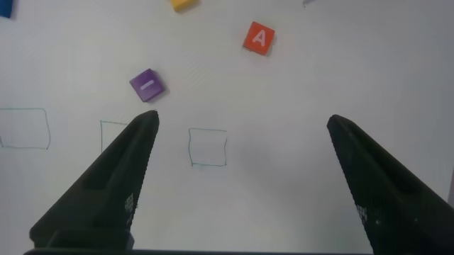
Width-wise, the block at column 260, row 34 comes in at 0.031 m.
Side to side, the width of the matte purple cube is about 0.030 m.
